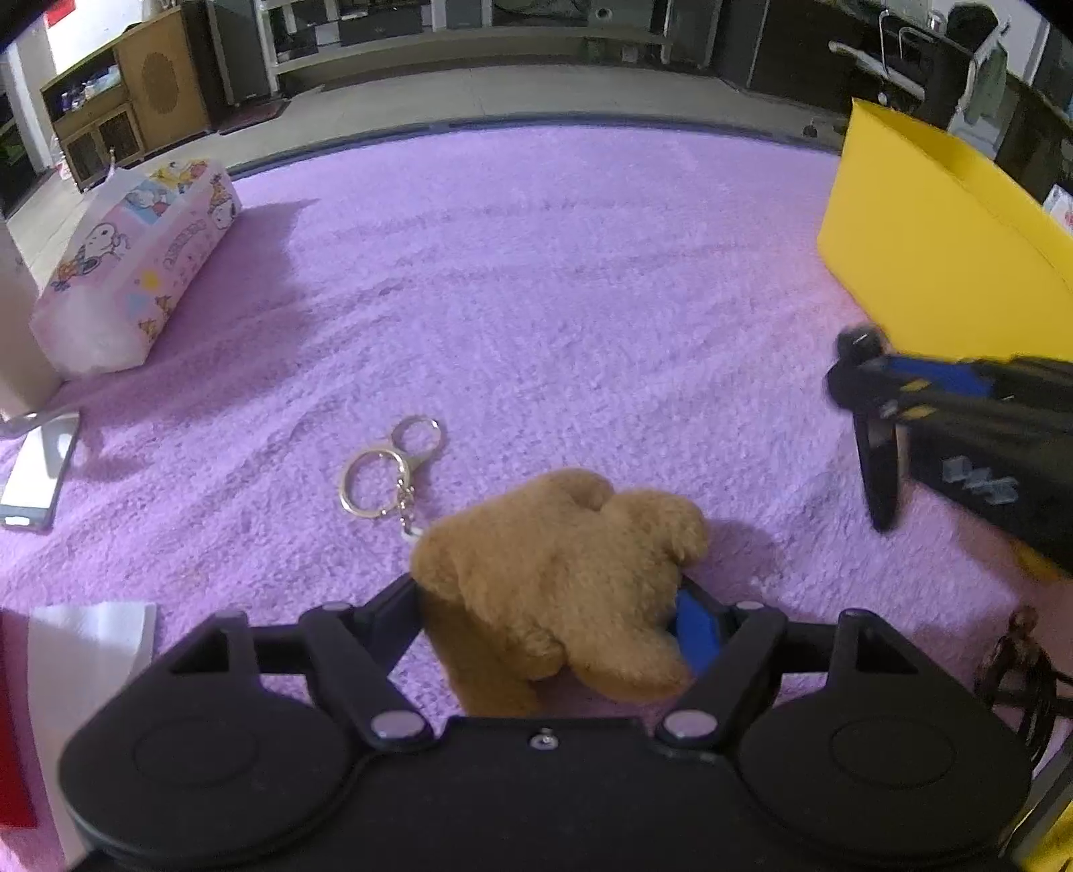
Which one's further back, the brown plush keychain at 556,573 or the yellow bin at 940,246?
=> The yellow bin is the more distant one.
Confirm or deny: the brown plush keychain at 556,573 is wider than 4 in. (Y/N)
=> N
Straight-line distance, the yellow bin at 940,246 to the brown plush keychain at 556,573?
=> Roughly 24.6 cm.
